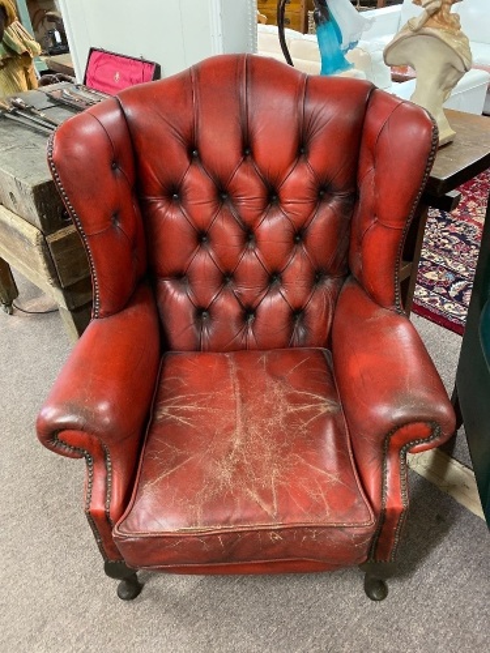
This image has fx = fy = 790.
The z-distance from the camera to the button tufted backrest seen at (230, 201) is 1674 mm.
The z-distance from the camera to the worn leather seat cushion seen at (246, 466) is 1450 mm.
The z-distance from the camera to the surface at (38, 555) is 1733 mm.
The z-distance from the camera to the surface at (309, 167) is 1619 mm.
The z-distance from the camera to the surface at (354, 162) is 1605 mm.
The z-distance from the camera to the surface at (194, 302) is 1728 mm.
